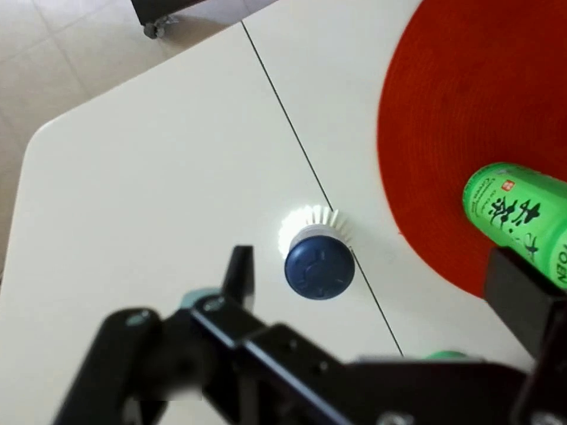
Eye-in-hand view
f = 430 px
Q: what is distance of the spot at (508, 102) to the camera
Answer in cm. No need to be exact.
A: Roughly 37 centimeters from the viewpoint.
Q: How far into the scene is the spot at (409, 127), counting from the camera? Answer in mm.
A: I'd estimate 383 millimeters.
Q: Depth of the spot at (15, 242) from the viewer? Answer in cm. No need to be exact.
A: Depth: 44 centimeters.
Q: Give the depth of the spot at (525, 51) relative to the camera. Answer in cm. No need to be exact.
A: Looks like 36 centimeters.
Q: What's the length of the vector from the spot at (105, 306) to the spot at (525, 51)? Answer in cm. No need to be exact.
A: Somewhere around 46 centimeters.
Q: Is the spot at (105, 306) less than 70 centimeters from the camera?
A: yep
